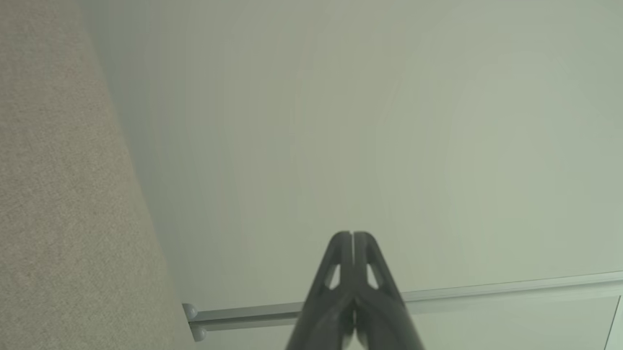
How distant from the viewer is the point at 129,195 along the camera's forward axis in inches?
14.80

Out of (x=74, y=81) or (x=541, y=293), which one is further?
(x=541, y=293)

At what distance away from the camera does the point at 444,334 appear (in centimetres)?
79.2

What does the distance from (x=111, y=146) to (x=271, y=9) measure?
0.353 metres

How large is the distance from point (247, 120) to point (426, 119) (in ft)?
1.046

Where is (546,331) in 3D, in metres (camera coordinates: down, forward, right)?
(0.394, 0.780, 0.594)

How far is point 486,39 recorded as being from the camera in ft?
1.928

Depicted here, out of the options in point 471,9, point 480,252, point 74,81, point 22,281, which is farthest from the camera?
point 480,252

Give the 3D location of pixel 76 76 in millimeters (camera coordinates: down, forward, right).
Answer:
(-82, 329, -197)

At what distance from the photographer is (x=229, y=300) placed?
771 millimetres

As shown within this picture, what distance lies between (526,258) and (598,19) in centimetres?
48.2

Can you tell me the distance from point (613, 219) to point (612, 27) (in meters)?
0.397

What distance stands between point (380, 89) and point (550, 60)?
30.6 centimetres

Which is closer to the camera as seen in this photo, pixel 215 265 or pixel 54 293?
pixel 54 293

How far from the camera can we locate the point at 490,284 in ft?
2.429

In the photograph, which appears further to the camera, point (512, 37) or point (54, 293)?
point (512, 37)

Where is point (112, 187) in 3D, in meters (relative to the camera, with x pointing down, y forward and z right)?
(0.012, 0.348, -0.182)

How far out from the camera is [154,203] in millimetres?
697

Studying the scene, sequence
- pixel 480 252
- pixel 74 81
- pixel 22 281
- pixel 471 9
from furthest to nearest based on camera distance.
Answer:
pixel 480 252 > pixel 471 9 > pixel 74 81 > pixel 22 281

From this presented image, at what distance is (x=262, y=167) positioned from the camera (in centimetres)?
67.5

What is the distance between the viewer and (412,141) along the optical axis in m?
0.649

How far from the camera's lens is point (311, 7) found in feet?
1.944

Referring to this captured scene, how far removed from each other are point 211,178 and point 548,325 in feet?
2.836
